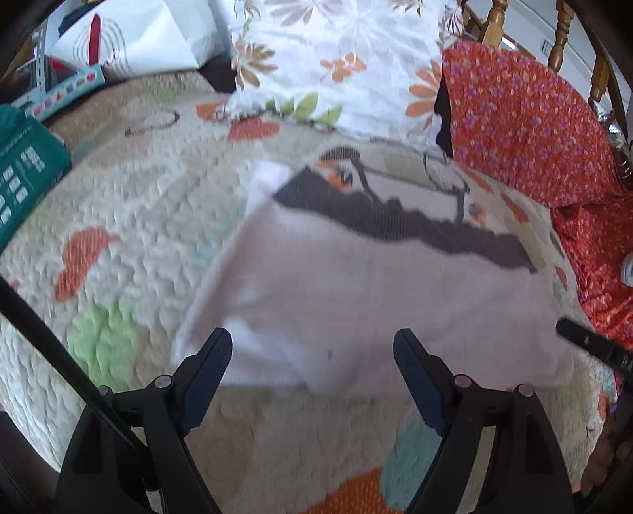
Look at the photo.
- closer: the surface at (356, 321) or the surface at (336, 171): surface at (356, 321)
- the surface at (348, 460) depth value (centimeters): 12
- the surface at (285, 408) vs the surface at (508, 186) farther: surface at (508, 186)
